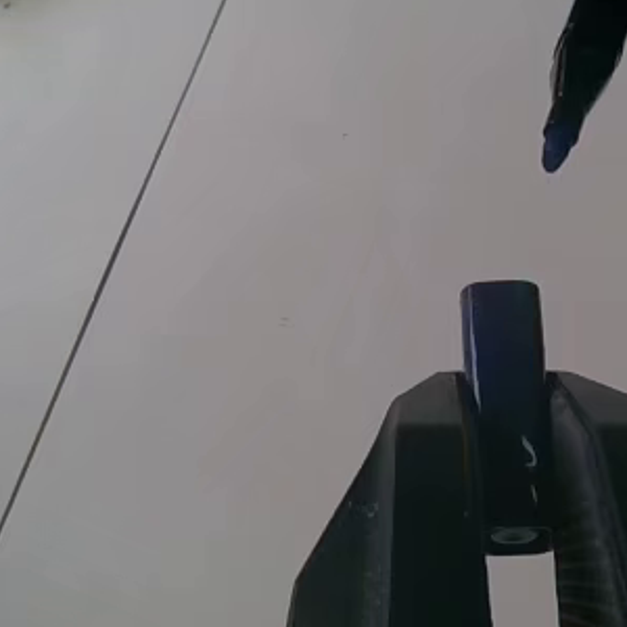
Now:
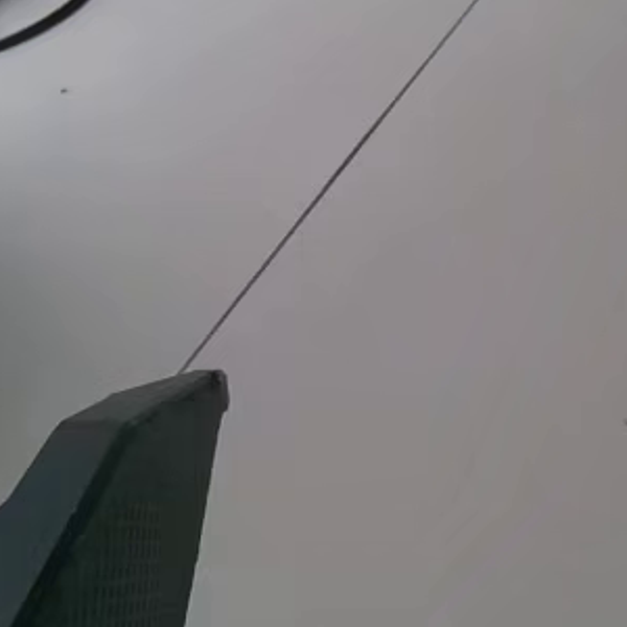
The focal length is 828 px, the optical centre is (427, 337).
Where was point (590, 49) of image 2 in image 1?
[326, 77]
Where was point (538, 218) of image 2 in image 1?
[323, 268]
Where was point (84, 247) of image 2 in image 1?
out of view
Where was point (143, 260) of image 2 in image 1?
out of view
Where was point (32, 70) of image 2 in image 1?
out of view
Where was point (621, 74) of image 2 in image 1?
[365, 94]
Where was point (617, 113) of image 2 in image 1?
[372, 136]
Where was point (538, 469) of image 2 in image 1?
hidden
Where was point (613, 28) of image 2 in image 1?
[343, 49]
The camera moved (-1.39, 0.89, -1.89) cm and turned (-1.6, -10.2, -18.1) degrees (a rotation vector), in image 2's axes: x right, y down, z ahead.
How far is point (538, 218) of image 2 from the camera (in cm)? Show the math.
In image 1: (323, 268)
Lens distortion: small
With the camera's turn undone = (323, 268) rotated by (1.6, 10.2, 18.1) degrees = (499, 240)
Parallax in x = 499 - 538 = -39 px
Pixels from centre = 499 - 427 = 72 px
Depth = (focal length * move right - pixels from centre * move ahead) / parallax = (828 * (-1.39) - 72 * (-1.89)) / (-39) = (-1150.92 - (-136.08)) / (-39) = -1014.84 / (-39) = 26.0 cm
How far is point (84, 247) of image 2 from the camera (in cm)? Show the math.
In image 1: out of view, so can't triangulate
Estimated depth ≈ 28.6 cm
